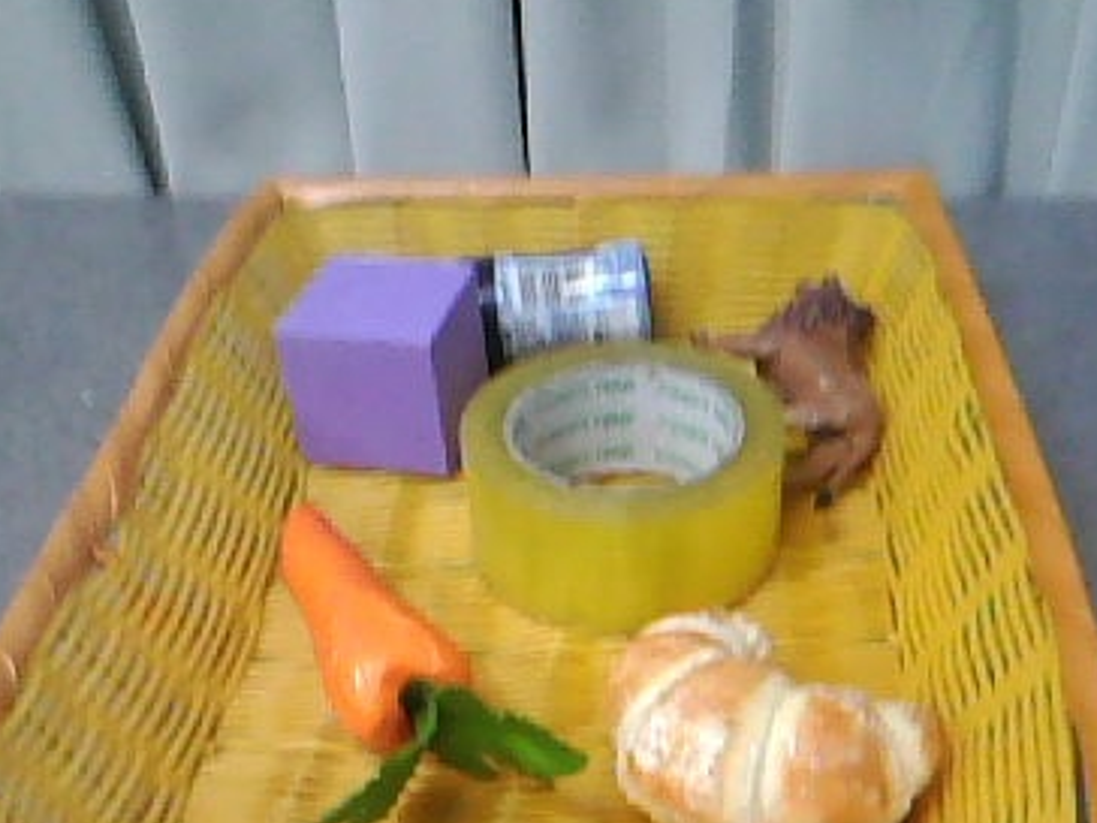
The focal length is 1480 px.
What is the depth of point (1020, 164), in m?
0.744
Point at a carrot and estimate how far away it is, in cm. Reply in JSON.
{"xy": [405, 700], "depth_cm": 41.8}
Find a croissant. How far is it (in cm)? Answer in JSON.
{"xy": [745, 761], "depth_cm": 37.9}
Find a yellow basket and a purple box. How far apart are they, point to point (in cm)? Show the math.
Yellow basket: at (131, 767), depth ≈ 41.9 cm
Purple box: at (378, 345), depth ≈ 52.1 cm
Difference across the image ≈ 14.8 cm
Depth difference = 52.1 − 41.9 = 10.2 cm
Distance = √(difference across the image² + depth difference²) = √(14.8² + 10.2²) = 18.0 cm
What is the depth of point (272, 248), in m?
0.597
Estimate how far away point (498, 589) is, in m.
0.503
